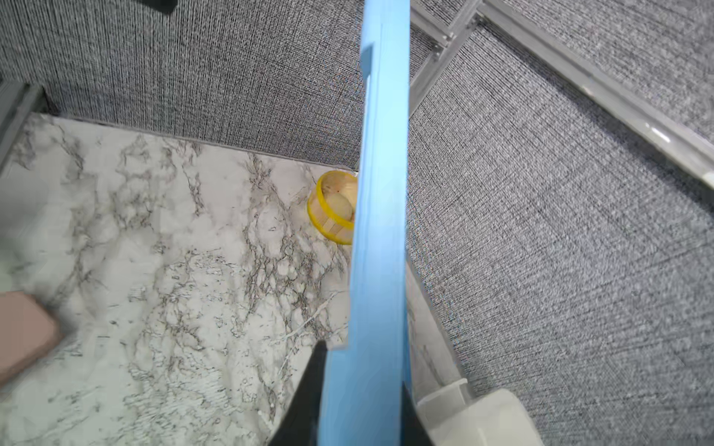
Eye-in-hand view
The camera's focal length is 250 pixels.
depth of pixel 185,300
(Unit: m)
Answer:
0.357
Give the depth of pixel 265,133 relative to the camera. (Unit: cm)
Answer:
66.0
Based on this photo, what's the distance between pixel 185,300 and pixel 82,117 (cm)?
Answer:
43.4
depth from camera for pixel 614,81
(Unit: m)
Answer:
0.368
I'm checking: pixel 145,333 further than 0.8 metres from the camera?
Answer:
no
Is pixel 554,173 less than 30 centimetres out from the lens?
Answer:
no
